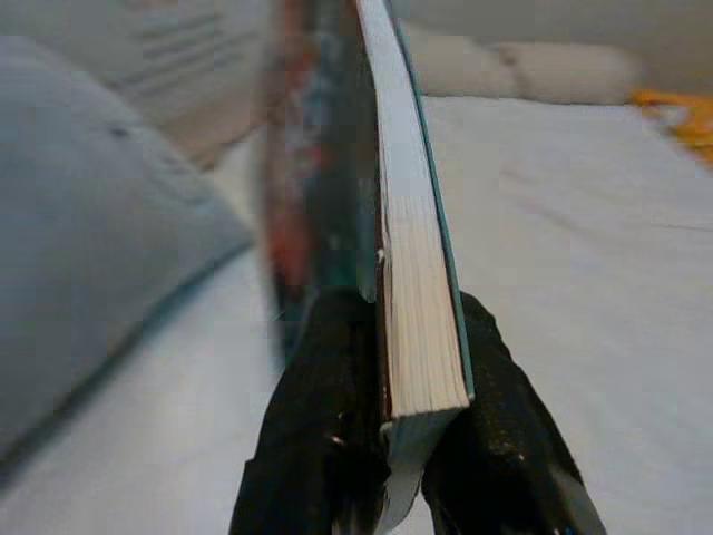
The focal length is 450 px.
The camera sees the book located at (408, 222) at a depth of 0.07 m.
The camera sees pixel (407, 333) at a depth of 0.06 m.
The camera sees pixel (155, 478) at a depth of 0.25 m.
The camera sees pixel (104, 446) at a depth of 0.26 m.
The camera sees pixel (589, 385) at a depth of 0.34 m.
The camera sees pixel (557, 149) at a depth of 0.79 m.
